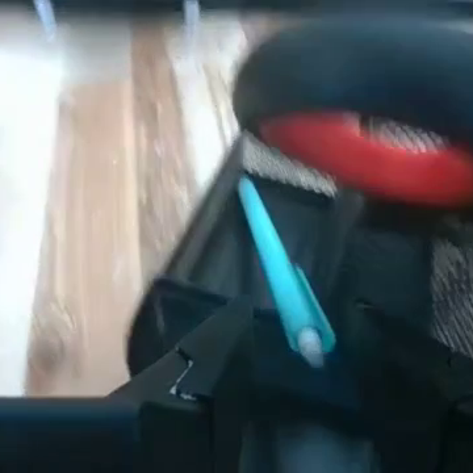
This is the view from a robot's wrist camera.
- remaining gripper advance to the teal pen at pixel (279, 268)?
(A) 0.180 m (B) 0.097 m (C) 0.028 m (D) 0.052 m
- (C)
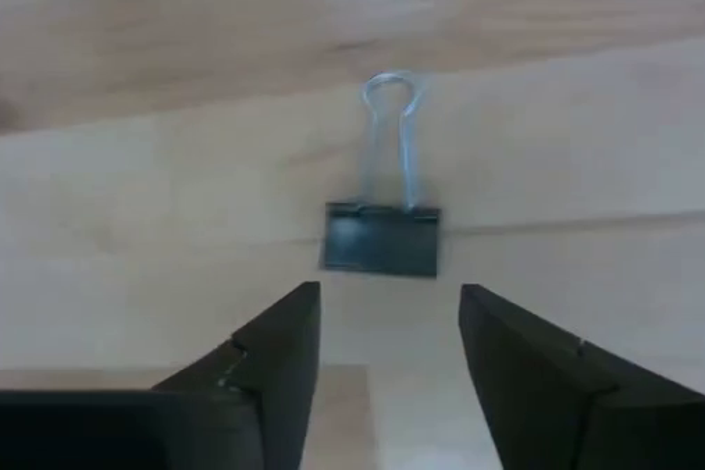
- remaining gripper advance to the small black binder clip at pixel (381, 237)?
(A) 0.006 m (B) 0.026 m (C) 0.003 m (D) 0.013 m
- (B)
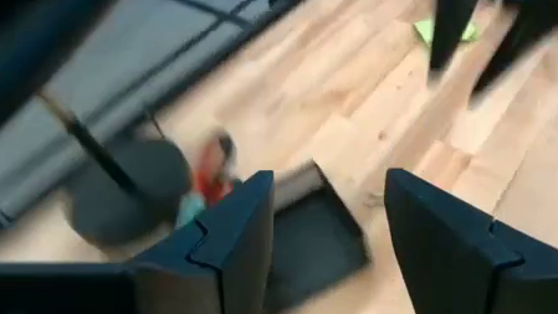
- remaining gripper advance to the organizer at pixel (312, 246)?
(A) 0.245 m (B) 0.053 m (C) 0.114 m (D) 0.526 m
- (A)
